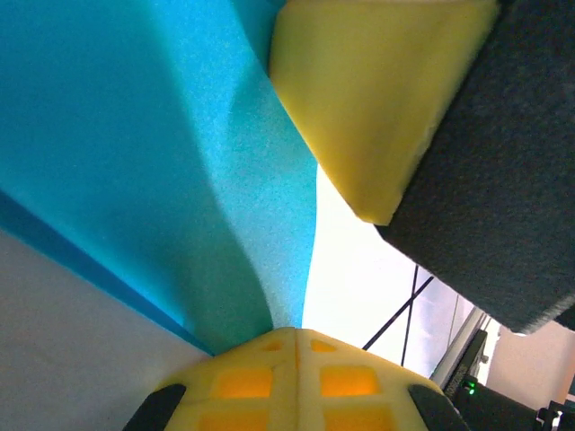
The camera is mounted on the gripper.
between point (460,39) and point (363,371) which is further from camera My answer is point (363,371).
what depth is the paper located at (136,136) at It's 5.3 centimetres away.
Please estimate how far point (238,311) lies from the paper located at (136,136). Roughly 4.5 centimetres in a straight line.
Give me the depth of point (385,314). Somewhere near 15.5 centimetres.
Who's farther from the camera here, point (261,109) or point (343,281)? It's point (343,281).
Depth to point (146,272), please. Depth: 6.0 centimetres.
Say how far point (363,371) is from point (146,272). Around 4.6 centimetres.
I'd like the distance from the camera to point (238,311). It's roughly 8.1 centimetres from the lens.
